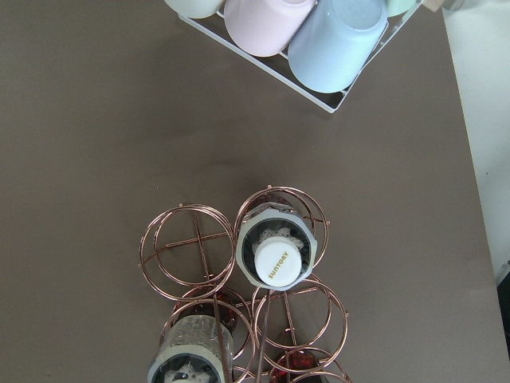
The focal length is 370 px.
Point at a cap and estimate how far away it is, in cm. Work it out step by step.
Position in the image: (276, 255)
Endpoints: (270, 237), (285, 285)
Size in the image = sqrt((285 - 270)^2 + (285 - 237)^2) = 50 px
Actual size: about 3.3 cm
Distance from the camera = focal length * actual size / size in the image = 370 * 3.3 / 50 = 24.4 cm
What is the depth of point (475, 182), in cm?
47.5
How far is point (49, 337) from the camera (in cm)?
44.2
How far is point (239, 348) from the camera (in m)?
0.455
